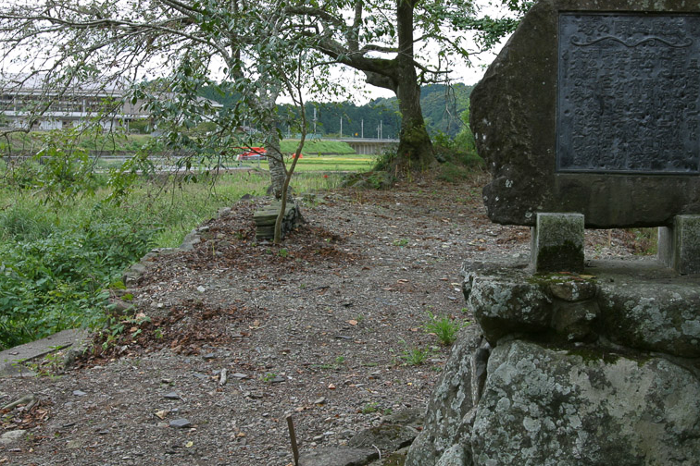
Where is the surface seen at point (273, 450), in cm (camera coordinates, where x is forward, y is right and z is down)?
(412, -43, 124)

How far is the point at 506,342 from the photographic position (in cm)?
293

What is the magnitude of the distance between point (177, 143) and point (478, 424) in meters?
5.20

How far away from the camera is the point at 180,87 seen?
690 centimetres

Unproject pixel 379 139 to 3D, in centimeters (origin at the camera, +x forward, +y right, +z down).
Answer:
(2595, 109, -348)

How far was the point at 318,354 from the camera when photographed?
5.76m

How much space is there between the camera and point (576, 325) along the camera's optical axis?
2834 mm

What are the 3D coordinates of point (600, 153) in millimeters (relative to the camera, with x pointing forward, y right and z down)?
(3219, 1172, -374)

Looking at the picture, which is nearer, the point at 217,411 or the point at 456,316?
the point at 217,411

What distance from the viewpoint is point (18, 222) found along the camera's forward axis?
11826 millimetres

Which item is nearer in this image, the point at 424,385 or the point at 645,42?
the point at 645,42

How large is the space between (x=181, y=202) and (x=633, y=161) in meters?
12.0

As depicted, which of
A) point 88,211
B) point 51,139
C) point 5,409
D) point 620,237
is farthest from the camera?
point 88,211

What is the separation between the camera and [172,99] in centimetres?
692

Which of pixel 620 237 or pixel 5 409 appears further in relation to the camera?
pixel 620 237

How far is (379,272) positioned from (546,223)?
5223 mm

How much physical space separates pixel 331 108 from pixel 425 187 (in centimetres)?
534

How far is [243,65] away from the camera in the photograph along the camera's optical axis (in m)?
7.43

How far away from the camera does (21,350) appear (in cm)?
617

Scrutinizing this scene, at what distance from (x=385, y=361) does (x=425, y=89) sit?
43.9ft

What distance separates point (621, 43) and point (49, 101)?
7.02 meters

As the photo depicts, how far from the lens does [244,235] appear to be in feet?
31.2

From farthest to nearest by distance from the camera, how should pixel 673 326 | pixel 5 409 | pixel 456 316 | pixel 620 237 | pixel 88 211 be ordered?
pixel 88 211
pixel 620 237
pixel 456 316
pixel 5 409
pixel 673 326
